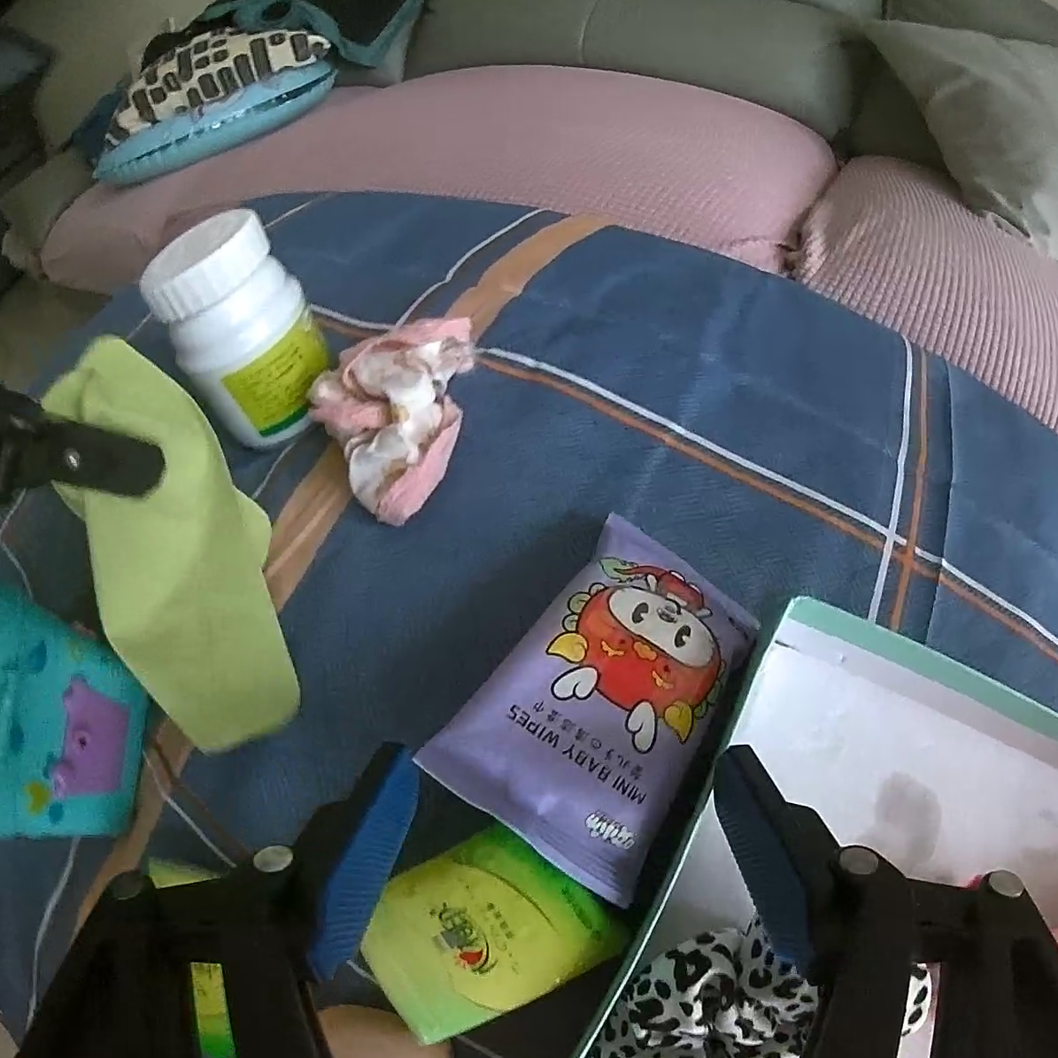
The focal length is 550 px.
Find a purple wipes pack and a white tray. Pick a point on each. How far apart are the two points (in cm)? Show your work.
Purple wipes pack: pixel (606, 691), depth ≈ 13.2 cm
White tray: pixel (951, 745), depth ≈ 14.5 cm
Offset in the image plane ≈ 12.3 cm
Depth offset = 14.5 - 13.2 = 1.3 cm
Distance = √(offset in the image plane² + depth offset²) = √(12.3² + 1.3²) = 12.4 cm
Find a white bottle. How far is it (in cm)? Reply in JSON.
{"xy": [243, 328], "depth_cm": 15.2}
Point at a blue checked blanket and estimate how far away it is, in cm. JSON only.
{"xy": [729, 514], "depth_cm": 18.3}
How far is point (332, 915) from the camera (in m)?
0.07
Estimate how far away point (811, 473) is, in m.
0.19
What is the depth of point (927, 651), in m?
0.13
